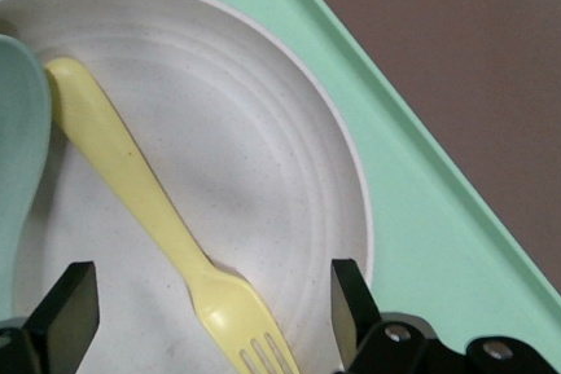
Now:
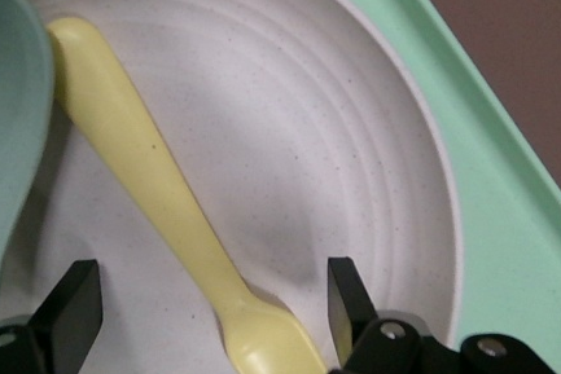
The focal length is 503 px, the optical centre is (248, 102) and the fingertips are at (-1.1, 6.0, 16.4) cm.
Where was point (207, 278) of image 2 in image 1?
[178, 256]
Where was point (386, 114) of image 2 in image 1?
[312, 120]
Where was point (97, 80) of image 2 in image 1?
[85, 105]
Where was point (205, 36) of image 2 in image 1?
[168, 66]
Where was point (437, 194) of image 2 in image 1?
[352, 182]
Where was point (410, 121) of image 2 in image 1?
[329, 125]
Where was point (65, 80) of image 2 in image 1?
[60, 106]
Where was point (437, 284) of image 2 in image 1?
[357, 251]
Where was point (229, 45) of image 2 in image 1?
[188, 72]
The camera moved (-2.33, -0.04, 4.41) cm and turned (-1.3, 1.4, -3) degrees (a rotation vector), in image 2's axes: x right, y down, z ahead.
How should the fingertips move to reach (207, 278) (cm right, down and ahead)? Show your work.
Match in image 1: (178, 256)
Lens distortion: small
With the camera's turn undone = (178, 256) rotated by (1.3, -1.4, 3) degrees = (158, 240)
Shift in x = 158 - 207 = -49 px
Pixels from centre = 158 - 248 = -90 px
Depth = (focal length * move right - pixels from centre * move ahead) / shift = (503 * (-2.33) - (-90) * 4.41) / (-49) = (-1171.99 - (-396.9)) / (-49) = -775.09 / (-49) = 15.8 cm
Right of the camera = (x - centre x) * depth / focal length = (207 - 248) * 15.8 / 503 = -1.3 cm
Down from the camera = (y - centre y) * depth / focal length = (278 - 102) * 15.8 / 503 = 5.5 cm
Offset = (right, down, depth) - fingertips = (-1.3, 5.5, 15.8) - (-1.1, 6.0, 16.4) = (-0.2, -0.5, -0.6) cm
Between the fingers? yes
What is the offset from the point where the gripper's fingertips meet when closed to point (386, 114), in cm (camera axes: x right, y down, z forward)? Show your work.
Match in image 1: (312, 120)
Lens distortion: small
With the camera's turn undone = (312, 120) rotated by (1.3, -1.4, 3) degrees = (299, 112)
Shift in x = 299 - 386 = -87 px
Pixels from centre = 299 - 248 = 51 px
Depth = (focal length * move right - pixels from centre * move ahead) / shift = (503 * (-2.33) - 51 * 4.41) / (-87) = (-1171.99 - 224.91) / (-87) = -1396.9 / (-87) = 16.1 cm
Right of the camera = (x - centre x) * depth / focal length = (386 - 248) * 16.1 / 503 = 4.4 cm
Down from the camera = (y - centre y) * depth / focal length = (114 - 102) * 16.1 / 503 = 0.4 cm
Offset = (right, down, depth) - fingertips = (4.4, 0.4, 16.1) - (-1.1, 6.0, 16.4) = (5.5, -5.6, -0.3) cm
Between the fingers? no
